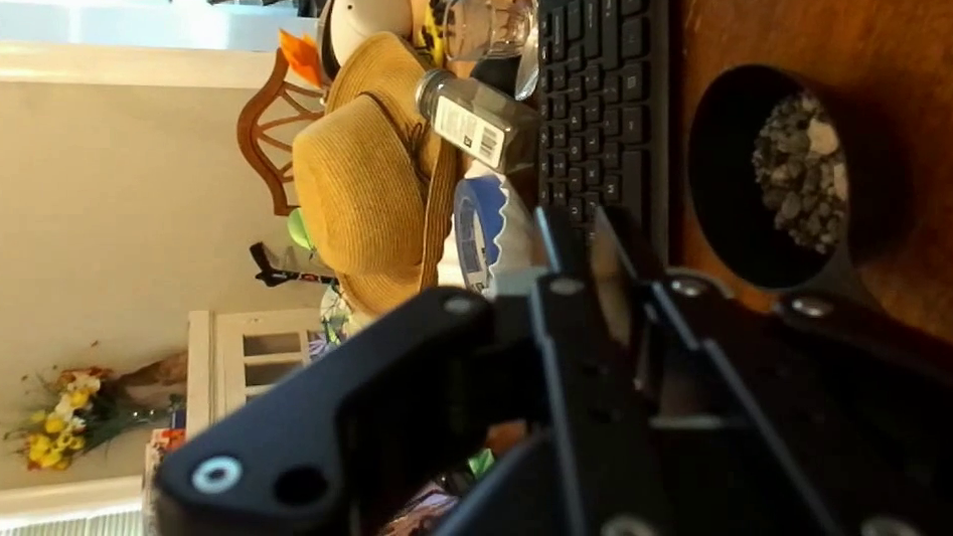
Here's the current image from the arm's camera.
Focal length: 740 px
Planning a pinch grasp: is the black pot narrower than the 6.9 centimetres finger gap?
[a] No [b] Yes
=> [a] No
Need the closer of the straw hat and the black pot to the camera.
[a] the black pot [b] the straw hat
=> [a] the black pot
